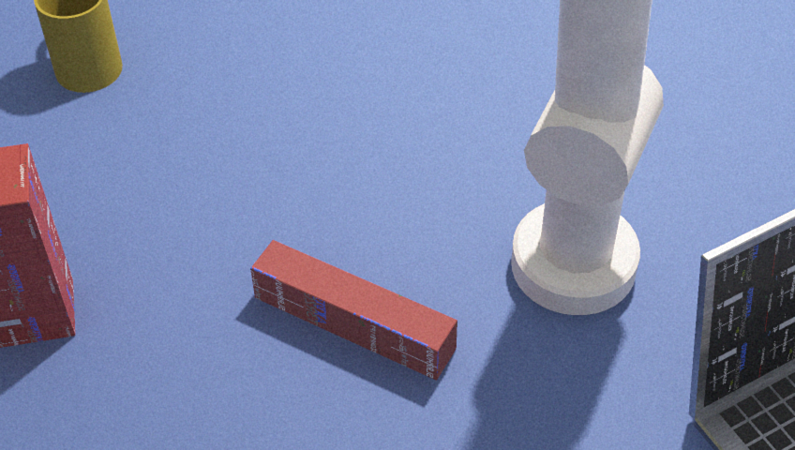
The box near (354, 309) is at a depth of 115 cm.
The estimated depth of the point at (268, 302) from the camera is 121 cm.
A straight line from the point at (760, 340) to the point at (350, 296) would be 36 cm long.
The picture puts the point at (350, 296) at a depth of 116 cm.
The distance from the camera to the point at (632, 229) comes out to 123 cm.
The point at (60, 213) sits 129 cm from the camera.
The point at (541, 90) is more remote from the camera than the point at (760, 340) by 29 cm.
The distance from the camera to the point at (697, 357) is 107 cm.
